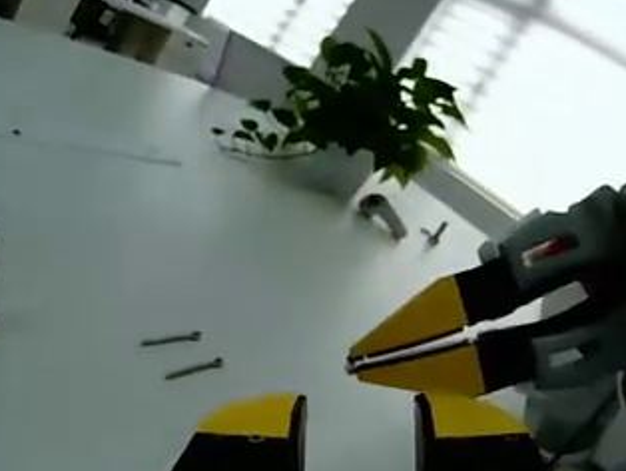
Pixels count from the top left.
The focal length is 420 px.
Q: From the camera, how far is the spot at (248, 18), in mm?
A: 3538 mm
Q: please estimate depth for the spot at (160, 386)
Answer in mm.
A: 248 mm
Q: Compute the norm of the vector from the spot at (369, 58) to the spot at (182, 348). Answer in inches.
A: 28.7 in
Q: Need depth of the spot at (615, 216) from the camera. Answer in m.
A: 0.143 m
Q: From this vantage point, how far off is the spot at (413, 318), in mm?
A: 148 mm
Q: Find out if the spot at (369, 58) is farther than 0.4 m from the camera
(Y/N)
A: Y
